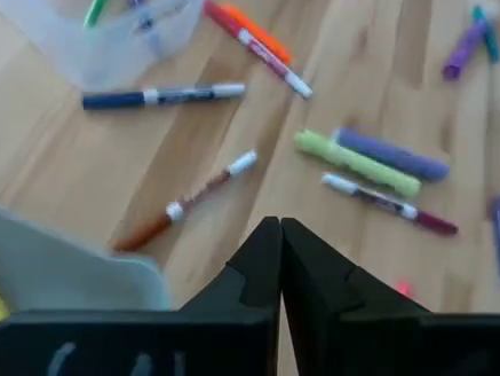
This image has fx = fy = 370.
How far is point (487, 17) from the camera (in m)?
0.52
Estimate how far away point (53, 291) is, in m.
0.23
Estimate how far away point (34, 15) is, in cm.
26.1
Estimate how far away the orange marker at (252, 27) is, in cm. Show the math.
Real size ~ 9.0 cm
Opposite edges: (224, 3), (291, 61)
Apparent size = sqrt((291 - 224)**2 + (61 - 3)**2) = 89 px
Depth = focal length * real size / apparent size = 370 * 9.0 / 89 = 37.4 cm
